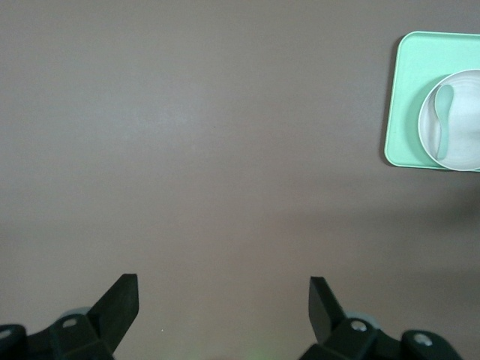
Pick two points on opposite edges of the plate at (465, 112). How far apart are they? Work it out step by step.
True span ≈ 18.5 cm
Edges: (448, 76), (448, 169)
Span in pixels = 169 - 76 = 93 px
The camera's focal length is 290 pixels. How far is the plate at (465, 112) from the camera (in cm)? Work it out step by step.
Depth = focal length · true span / span in pixels = 290 · 18.5 / 93 = 57.7 cm
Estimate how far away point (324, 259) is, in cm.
64.1
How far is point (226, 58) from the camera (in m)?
0.591
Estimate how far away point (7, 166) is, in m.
0.630
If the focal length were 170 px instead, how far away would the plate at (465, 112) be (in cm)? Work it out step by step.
Depth = focal length · true span / span in pixels = 170 · 18.5 / 93 = 33.8 cm
